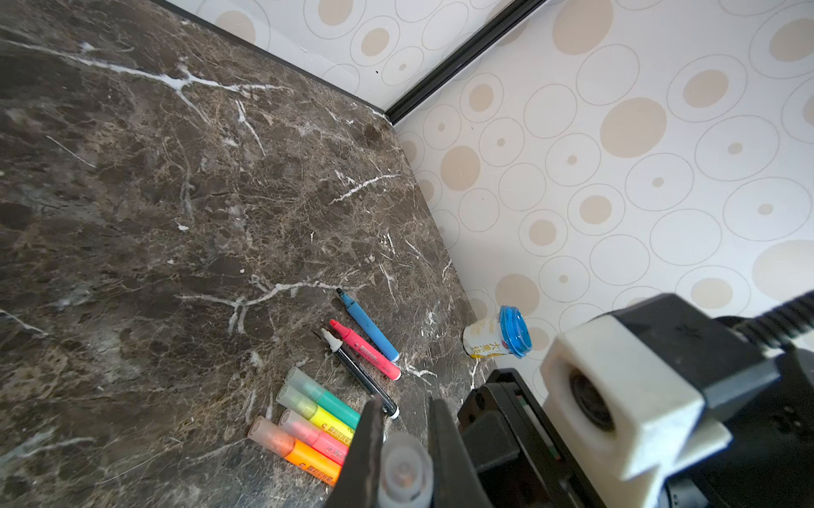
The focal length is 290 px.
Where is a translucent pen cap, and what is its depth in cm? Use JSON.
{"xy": [292, 399], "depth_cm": 25.0}
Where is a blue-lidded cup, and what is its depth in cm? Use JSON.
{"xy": [496, 335], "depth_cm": 53.7}
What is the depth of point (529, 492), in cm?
12.2
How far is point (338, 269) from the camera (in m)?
0.372
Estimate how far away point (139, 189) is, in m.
0.225
